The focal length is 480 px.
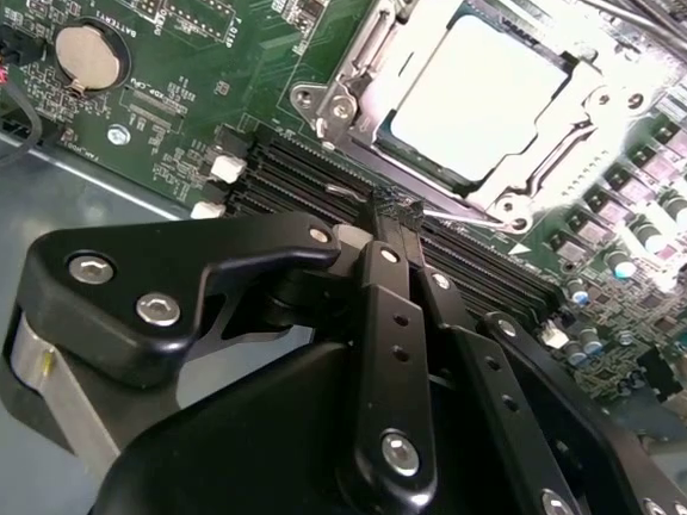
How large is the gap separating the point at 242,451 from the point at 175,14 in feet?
0.451

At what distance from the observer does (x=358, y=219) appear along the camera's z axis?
0.518 ft

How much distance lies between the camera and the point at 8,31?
0.484 ft

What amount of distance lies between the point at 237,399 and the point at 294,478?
0.014 meters

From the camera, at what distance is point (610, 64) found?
0.476 ft

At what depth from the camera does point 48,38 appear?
0.153 m

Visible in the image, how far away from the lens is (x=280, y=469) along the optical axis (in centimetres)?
6.1

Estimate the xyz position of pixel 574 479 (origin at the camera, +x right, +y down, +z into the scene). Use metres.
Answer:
(0.044, 0.043, 0.090)

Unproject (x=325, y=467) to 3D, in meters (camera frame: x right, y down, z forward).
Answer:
(-0.003, 0.029, 0.064)

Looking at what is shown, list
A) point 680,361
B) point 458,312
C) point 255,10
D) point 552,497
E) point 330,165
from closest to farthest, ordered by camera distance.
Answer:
point 552,497, point 458,312, point 255,10, point 330,165, point 680,361

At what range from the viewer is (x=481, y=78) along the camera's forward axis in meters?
0.144

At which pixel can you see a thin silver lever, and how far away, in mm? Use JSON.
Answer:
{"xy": [475, 221], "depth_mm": 181}

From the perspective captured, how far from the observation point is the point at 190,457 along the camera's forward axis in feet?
0.189

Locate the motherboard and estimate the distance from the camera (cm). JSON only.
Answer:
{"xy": [209, 43], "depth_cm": 15.1}

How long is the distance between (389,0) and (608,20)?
66 millimetres

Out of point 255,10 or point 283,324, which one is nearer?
point 283,324

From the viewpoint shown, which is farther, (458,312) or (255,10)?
(255,10)

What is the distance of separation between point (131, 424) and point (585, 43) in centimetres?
15.6

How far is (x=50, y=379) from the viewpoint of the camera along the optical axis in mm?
73
